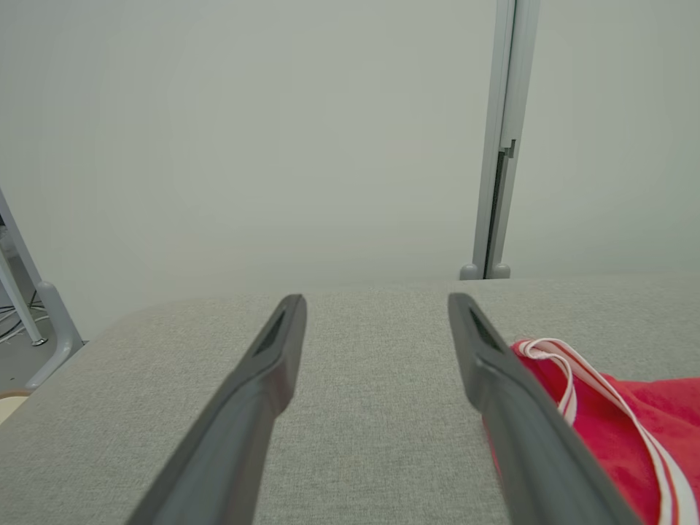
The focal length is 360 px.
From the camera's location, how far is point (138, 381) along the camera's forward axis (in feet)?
1.104

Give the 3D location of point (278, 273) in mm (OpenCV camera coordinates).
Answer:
(-160, 24, 826)

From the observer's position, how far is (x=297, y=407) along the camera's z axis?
0.915ft

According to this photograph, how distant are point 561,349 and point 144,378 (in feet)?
1.155

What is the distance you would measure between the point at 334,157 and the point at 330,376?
50.6 cm

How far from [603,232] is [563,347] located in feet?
2.199

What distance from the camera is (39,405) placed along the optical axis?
33.3cm

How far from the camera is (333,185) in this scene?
0.734 meters

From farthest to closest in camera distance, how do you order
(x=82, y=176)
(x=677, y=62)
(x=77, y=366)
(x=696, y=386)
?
1. (x=82, y=176)
2. (x=677, y=62)
3. (x=77, y=366)
4. (x=696, y=386)

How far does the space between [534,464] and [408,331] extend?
1.007ft

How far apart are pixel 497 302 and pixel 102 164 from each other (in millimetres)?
775

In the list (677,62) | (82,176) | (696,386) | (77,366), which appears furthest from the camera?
(82,176)

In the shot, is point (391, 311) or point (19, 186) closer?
point (391, 311)

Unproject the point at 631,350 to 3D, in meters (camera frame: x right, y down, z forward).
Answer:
(0.255, 0.079, 0.293)

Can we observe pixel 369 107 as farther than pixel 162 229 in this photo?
No

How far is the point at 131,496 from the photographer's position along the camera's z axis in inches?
9.04

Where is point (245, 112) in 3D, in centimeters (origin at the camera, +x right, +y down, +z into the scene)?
(-19.1, -27.7, 68.8)

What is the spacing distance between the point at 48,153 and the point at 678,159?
49.35 inches

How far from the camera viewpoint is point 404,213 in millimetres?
751

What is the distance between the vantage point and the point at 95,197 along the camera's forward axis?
2.528 feet

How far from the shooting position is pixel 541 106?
0.641 meters

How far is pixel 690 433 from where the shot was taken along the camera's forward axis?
0.184m

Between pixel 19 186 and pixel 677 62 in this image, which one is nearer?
pixel 677 62
